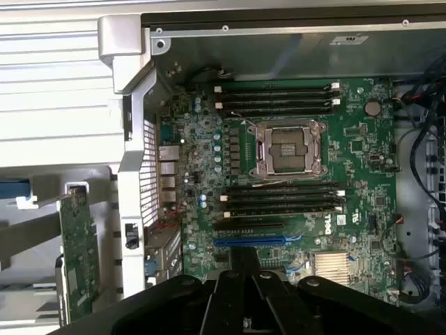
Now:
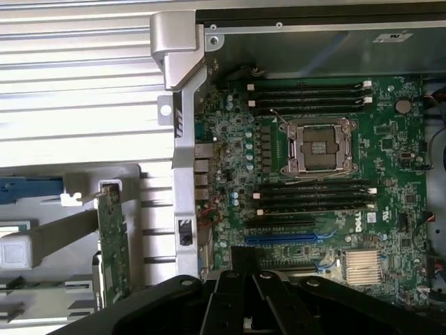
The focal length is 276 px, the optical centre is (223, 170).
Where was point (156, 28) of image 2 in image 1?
[103, 32]
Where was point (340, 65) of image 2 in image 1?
[305, 67]
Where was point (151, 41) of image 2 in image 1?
[99, 45]
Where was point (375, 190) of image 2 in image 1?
[343, 192]
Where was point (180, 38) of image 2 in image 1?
[126, 41]
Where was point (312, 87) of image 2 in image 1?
[281, 89]
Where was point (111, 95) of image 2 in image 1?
[81, 97]
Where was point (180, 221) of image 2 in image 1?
[126, 225]
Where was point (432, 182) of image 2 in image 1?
[402, 184]
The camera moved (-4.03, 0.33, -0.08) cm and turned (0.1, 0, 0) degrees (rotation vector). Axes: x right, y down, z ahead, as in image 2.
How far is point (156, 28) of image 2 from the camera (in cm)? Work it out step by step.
In image 1: (103, 32)
Lens distortion: small
Corrected for the turn = (103, 32) rotated by (-0.1, 0, 0) degrees = (103, 33)
Parallax in x = 103 − 156 = -53 px
Pixels from centre = 103 − 223 = -120 px
Depth = (focal length × move right − pixels from centre × move ahead) / parallax = (276 × (-4.03) − (-120) × (-0.08)) / (-53) = (-1112.28 − 9.6) / (-53) = -1121.88 / (-53) = 21.2 cm
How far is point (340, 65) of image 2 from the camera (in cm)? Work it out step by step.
In image 1: (305, 67)
Lens distortion: small
Corrected for the turn = (305, 67) rotated by (-0.1, 0, 0) degrees = (305, 68)
Parallax in x = 305 − 340 = -35 px
Pixels from centre = 305 − 223 = 82 px
Depth = (focal length × move right − pixels from centre × move ahead) / parallax = (276 × (-4.03) − 82 × (-0.08)) / (-35) = (-1112.28 − (-6.56)) / (-35) = -1105.72 / (-35) = 31.6 cm
